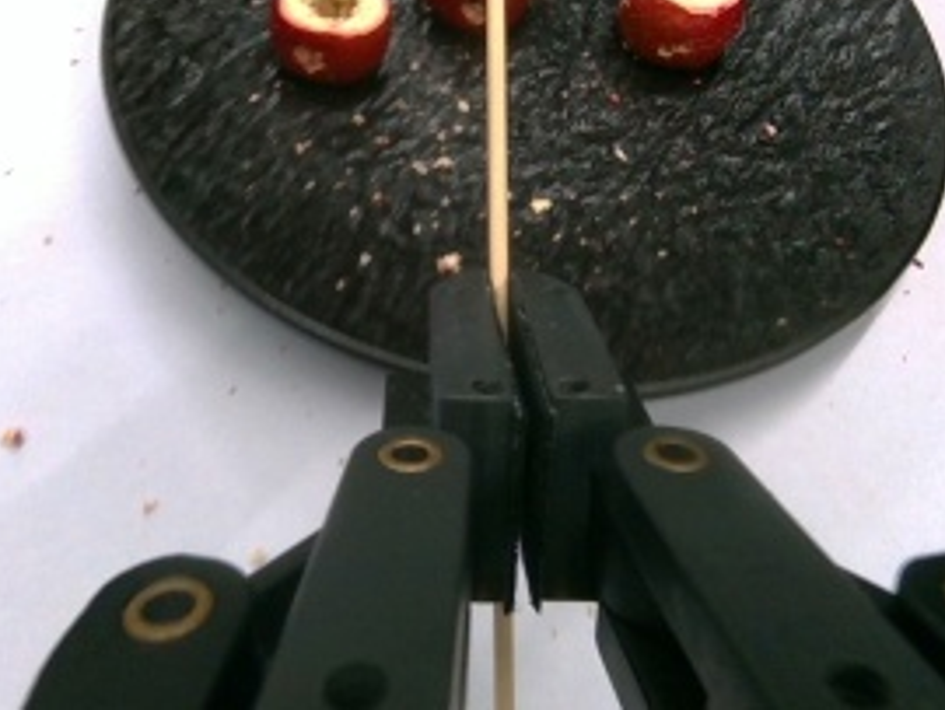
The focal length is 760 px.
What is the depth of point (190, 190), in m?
0.159
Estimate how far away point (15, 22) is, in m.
0.209
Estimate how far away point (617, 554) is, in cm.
7.3
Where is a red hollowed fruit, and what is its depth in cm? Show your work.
Position in the image: (330, 8)
Edge pixels: (271, 22), (390, 22)
Size in the image = 390 - 271 = 119 px
True size ≈ 2.8 cm
Depth = focal length * true size / size in the image = 760 * 2.8 / 119 = 17.9 cm
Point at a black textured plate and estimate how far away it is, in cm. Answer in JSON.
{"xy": [726, 190], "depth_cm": 18.1}
